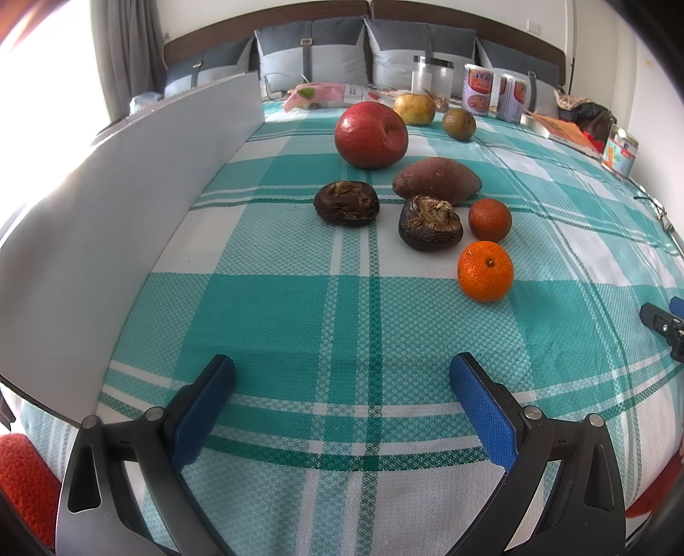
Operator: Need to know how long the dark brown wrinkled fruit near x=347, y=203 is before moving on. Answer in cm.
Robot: Roughly 4.4 cm at its longest.
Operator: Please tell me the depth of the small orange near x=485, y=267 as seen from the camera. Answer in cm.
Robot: I'd say 11.8 cm.
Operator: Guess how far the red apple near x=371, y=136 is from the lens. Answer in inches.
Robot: 7.8 in or so.
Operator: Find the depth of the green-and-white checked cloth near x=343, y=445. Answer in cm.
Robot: I'd estimate 9.0 cm.
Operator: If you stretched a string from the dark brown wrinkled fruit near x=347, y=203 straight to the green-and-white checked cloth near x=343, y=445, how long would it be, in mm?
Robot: It's about 137 mm.
